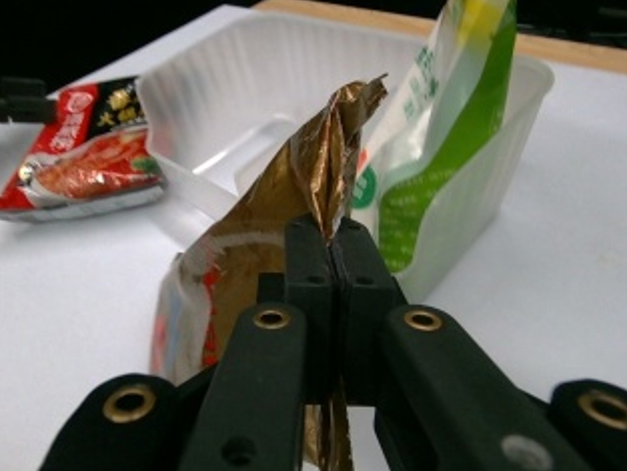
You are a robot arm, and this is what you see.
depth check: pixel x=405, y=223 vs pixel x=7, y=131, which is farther pixel x=7, y=131
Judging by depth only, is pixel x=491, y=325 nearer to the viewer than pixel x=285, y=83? Yes
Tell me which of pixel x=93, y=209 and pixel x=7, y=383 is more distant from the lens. pixel x=93, y=209
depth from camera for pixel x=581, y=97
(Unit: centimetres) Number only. 35.8
